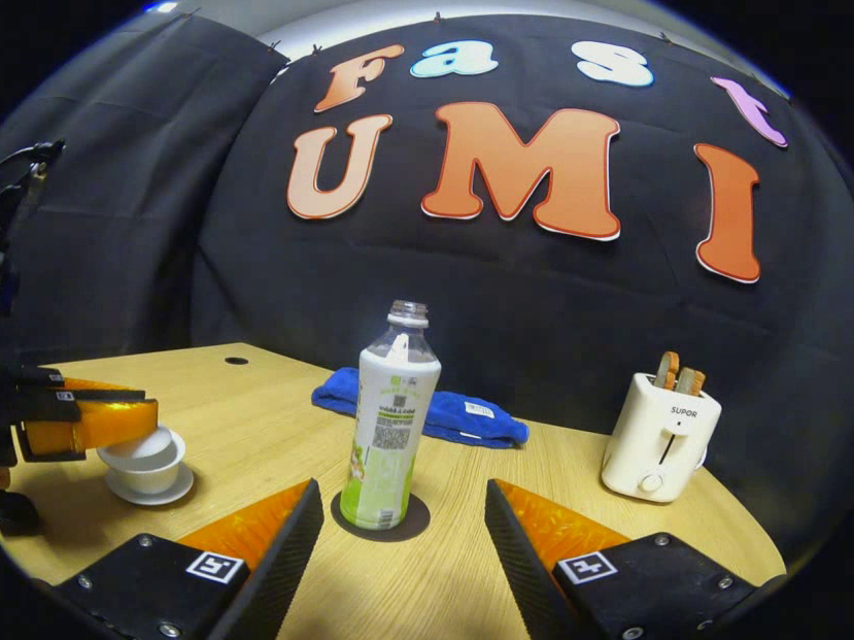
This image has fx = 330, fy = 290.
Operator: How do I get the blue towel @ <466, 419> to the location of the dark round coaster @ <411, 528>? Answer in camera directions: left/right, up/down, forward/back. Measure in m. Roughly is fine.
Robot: Left 0.09 metres / down 0.07 metres / back 0.22 metres.
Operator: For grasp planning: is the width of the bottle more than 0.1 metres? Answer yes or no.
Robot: No.
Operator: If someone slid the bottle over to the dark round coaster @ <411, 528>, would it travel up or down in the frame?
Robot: Down.
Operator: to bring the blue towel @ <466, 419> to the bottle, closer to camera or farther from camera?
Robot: Closer.
